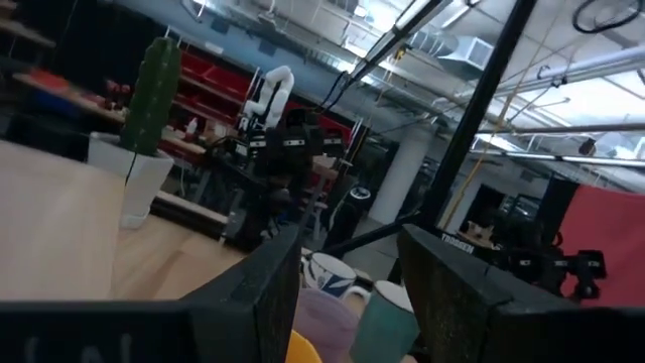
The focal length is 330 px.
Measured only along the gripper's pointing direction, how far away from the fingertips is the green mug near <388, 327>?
~11.0in
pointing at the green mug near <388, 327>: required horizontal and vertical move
3.2in to the right, 11.9in down
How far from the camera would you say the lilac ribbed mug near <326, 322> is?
~15.4in
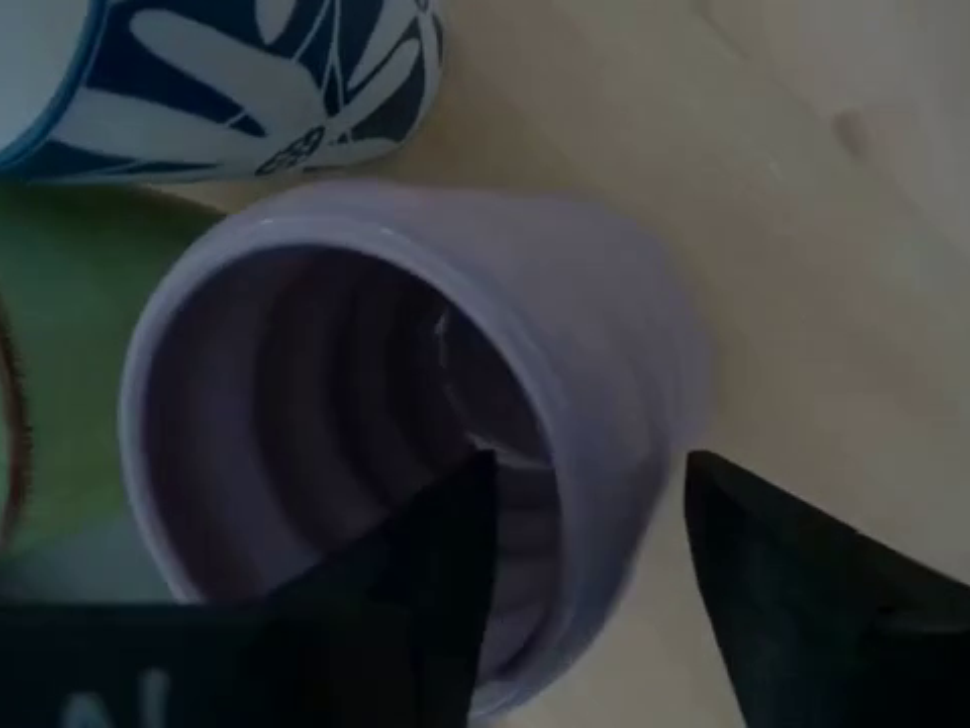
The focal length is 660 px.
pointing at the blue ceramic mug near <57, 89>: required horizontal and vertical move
3.1in to the left, 2.4in up
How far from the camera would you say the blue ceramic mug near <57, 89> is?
~3.6in
